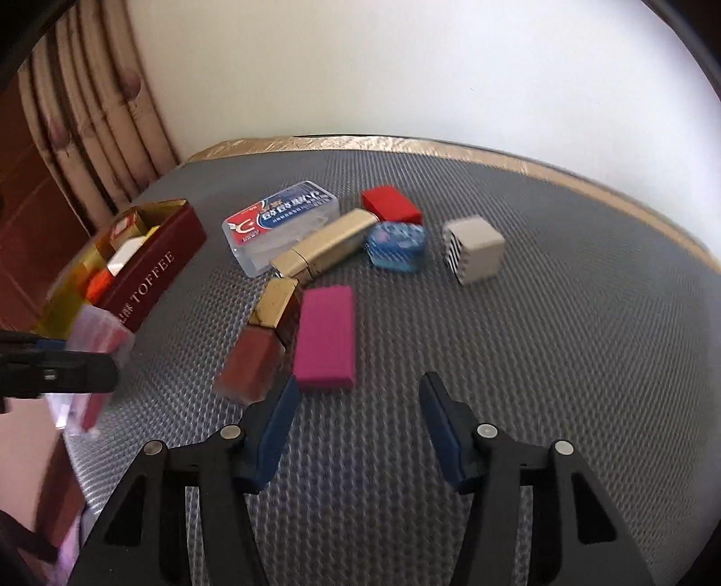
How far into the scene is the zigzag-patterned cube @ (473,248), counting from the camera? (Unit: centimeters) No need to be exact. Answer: 17cm
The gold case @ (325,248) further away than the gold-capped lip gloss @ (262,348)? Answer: Yes
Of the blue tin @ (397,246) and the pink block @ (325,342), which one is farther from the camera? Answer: The blue tin
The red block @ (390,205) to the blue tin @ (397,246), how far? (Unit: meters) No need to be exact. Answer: 0.07m
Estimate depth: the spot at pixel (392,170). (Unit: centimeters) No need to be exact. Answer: 32cm
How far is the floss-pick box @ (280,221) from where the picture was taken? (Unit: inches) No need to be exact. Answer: 8in
